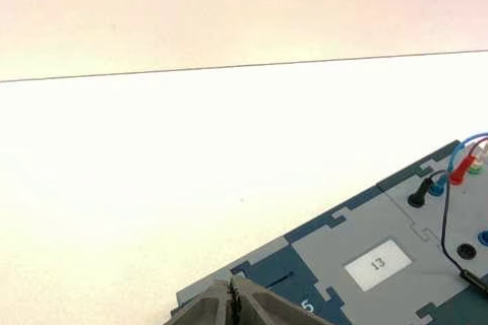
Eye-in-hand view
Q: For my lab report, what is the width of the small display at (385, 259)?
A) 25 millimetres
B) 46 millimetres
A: A) 25 millimetres
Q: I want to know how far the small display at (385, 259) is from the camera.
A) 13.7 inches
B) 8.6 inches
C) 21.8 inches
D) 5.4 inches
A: A) 13.7 inches
